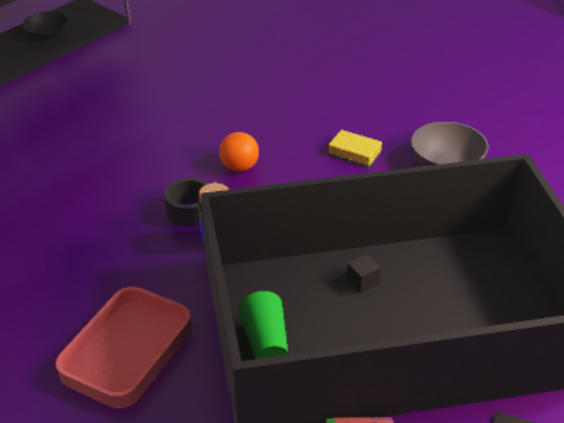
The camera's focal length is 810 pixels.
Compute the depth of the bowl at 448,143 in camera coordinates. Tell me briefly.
1.80 m from the camera.
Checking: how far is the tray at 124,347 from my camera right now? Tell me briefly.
Depth: 1.37 m.
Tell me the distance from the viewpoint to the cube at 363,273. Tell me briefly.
Close to 1.44 m.
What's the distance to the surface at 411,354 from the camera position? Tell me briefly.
1.17 m, roughly.
